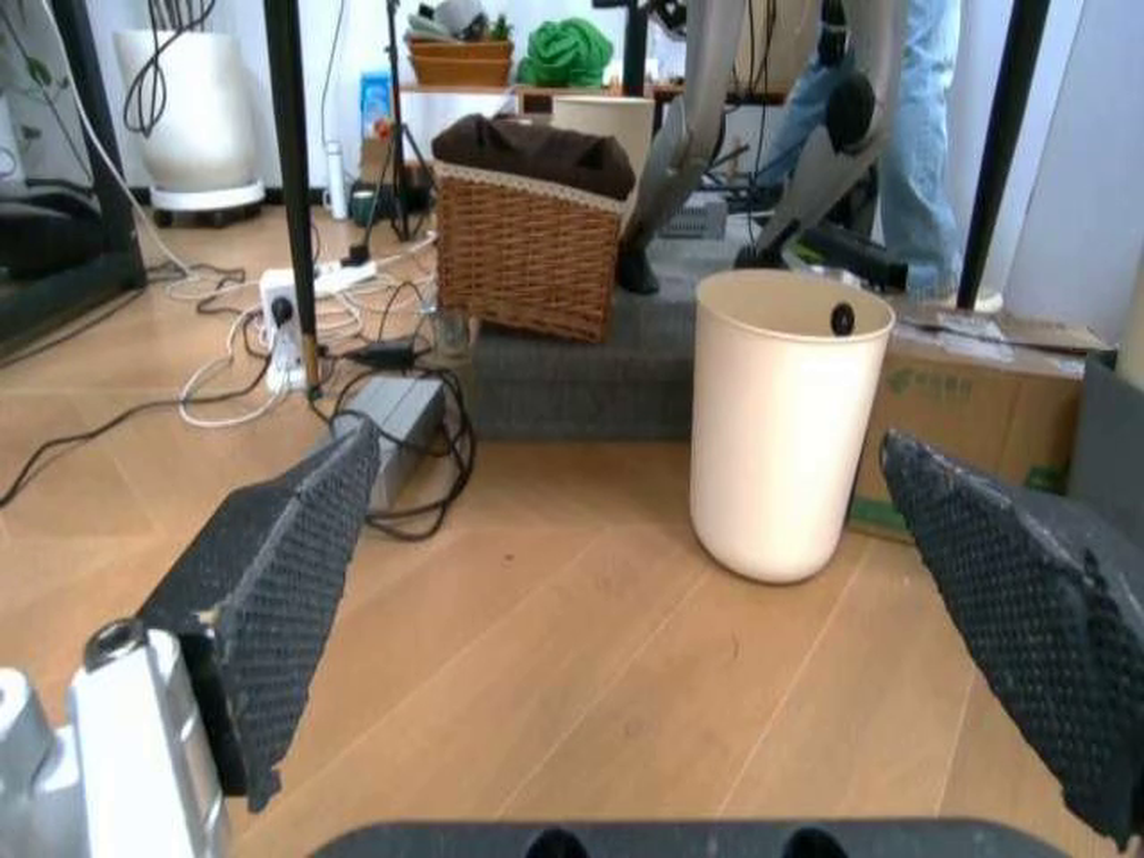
the cream plastic bucket at (783, 385) depth (from camera) (centimetres) ... 62
the wicker basket at (526, 251) longest visible dimension (centimetres) ... 29
straight-line distance the cream plastic bucket at (783, 385) to the wicker basket at (526, 251) (centimetres) ... 49
